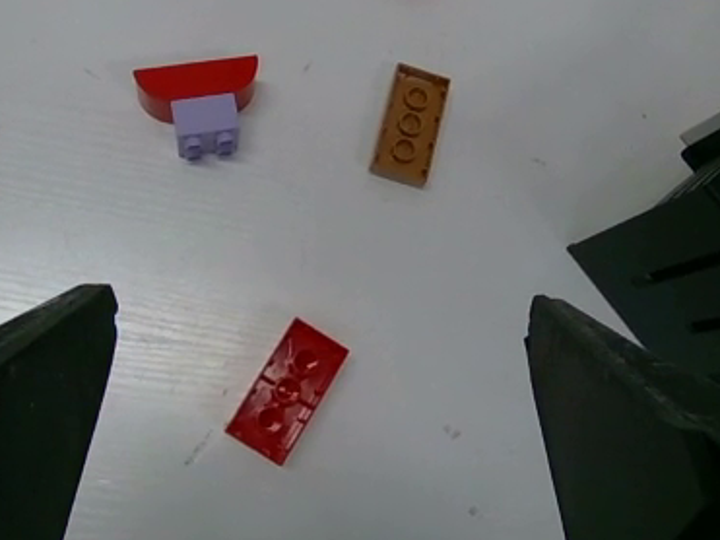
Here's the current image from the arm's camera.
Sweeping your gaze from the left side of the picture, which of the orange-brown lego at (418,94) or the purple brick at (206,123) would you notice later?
The orange-brown lego
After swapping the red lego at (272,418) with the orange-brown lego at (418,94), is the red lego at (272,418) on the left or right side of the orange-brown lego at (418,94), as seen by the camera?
Right
